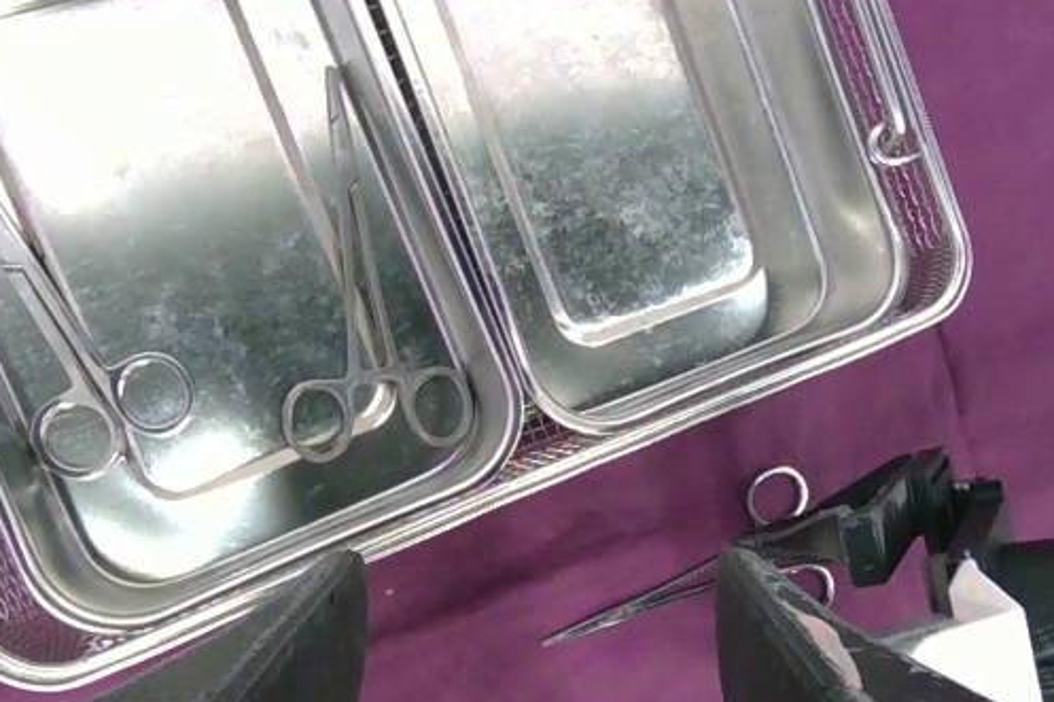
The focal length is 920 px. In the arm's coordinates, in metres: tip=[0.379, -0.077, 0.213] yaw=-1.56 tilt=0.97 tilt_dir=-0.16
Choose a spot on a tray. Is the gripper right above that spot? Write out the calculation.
Tray: at (68, 601)
Spot straight below the gripper: (433, 543)
Gap right in the picture ≈ -0.105 m
Gap up in the picture ≈ -0.016 m
Picture right, in the arm's axes = (cos(yaw), sin(yaw)) = (cos(-1.56), sin(-1.56)) = (0.011, -1.000)
Picture up, in the arm's axes = (-sin(yaw), cos(yaw)) = (1.000, 0.011)
Move = gap right * picture right + gap up * picture up = -0.105 * (0.011, -1.000) + (-0.016) * (1.000, 0.011) = (-0.017, 0.105) m
New position = tip + move = (0.379, -0.077) + (-0.017, 0.105) = (0.362, 0.028) m
Length of the move = sqrt((-0.017)^2 + 0.105^2) = 0.106 m
Lined up (within 0.02 m)? 0.106 >= 0.02, so no
